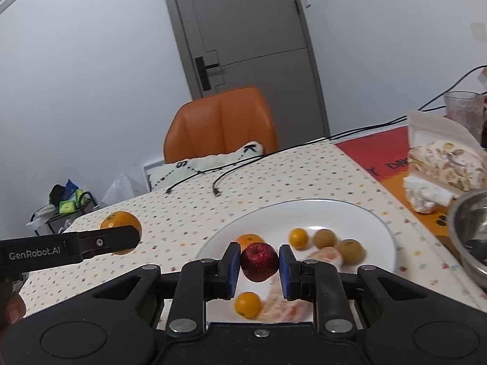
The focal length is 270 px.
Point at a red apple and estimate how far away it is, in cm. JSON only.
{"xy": [258, 258], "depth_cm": 12.2}
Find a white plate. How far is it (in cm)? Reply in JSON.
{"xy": [272, 223], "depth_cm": 33.5}
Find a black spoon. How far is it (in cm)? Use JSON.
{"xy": [482, 250], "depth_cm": 20.1}
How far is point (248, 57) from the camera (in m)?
1.639
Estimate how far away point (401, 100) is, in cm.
95.5
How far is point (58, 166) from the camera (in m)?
1.650
